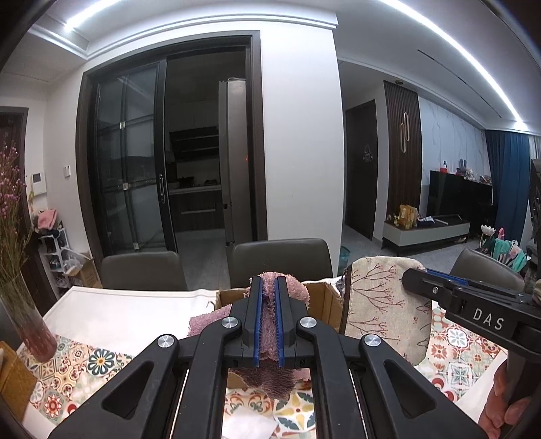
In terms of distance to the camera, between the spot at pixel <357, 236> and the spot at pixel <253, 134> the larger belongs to the spot at pixel <357, 236>.
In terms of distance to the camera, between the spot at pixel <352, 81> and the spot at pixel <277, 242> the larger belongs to the spot at pixel <352, 81>.
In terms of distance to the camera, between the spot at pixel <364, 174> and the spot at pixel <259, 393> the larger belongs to the spot at pixel <364, 174>.
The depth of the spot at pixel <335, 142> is 1.35 metres.
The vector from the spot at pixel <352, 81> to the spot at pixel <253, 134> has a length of 2.06 metres.
